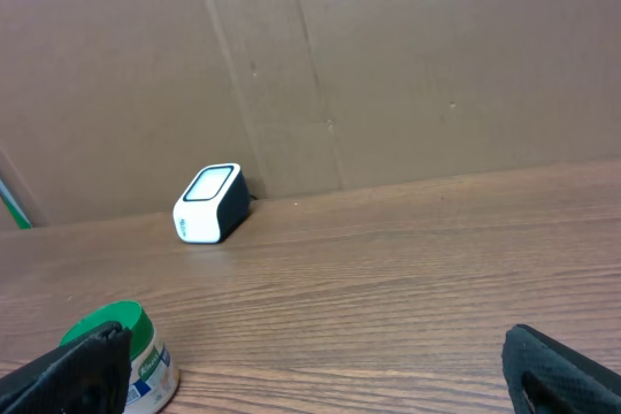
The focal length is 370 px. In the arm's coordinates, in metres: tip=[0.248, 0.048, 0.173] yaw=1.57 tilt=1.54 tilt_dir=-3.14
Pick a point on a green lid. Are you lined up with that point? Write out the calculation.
Green lid: pixel (125, 312)
Going straight down, the gripper lands: below the image
Gap right in the image ≈ -0.197 m
Gap up in the image ≈ 0.171 m
Image right, in the arm's axes = (cos(yaw), sin(yaw)) = (cos(1.57), sin(1.57)) = (0.001, 1.000)
Image up, in the arm's axes = (-sin(yaw), cos(yaw)) = (-1.000, 0.001)
Move = gap right × image right + gap up × image up = -0.197 × (0.001, 1.000) + 0.171 × (-1.000, 0.001) = (-0.171, -0.197) m
Goal = tip + move = (0.248, 0.048) + (-0.171, -0.197) = (0.077, -0.149) m
Length of the move = √((-0.171)² + (-0.197)²) = 0.261 m
Lined up (within 0.02 m)? 0.261 ≥ 0.02, so no
